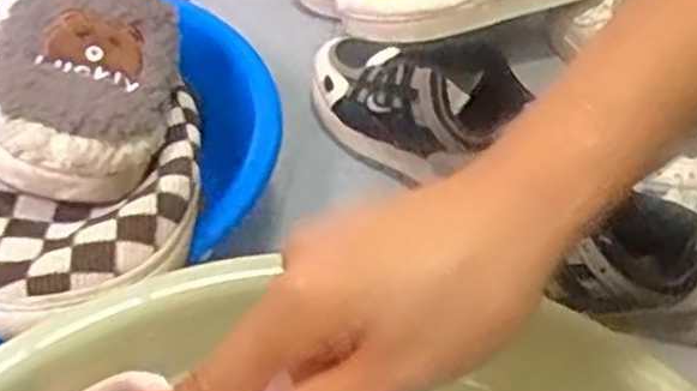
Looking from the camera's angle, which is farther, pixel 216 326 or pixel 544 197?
pixel 216 326

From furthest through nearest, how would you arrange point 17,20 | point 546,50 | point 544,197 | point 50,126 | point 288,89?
1. point 546,50
2. point 288,89
3. point 17,20
4. point 50,126
5. point 544,197

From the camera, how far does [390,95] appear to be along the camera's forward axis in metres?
0.668

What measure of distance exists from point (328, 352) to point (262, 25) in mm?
603

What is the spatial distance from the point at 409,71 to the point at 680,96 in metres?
0.402

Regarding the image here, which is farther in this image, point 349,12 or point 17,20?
point 349,12

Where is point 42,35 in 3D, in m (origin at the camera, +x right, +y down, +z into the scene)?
(-0.178, -0.093, 0.503)

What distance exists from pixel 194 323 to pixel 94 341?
0.045m

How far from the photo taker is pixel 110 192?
0.486 m

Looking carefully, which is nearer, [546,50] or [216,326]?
[216,326]

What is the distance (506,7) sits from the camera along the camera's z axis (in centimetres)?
74.4

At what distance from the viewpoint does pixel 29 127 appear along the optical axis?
17.93 inches

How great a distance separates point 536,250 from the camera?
260 mm

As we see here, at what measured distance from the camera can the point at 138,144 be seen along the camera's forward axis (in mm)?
487

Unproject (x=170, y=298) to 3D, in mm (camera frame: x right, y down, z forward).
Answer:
(-83, 48, 410)

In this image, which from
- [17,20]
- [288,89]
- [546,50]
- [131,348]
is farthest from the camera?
[546,50]

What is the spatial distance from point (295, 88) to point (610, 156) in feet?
1.677

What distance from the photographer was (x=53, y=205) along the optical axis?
479 millimetres

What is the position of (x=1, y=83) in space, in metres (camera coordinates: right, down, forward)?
(-0.190, -0.062, 0.477)

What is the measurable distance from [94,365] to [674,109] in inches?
10.68

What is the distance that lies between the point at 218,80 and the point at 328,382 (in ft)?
1.329

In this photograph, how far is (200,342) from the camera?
0.410 meters

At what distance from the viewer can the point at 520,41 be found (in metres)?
0.811
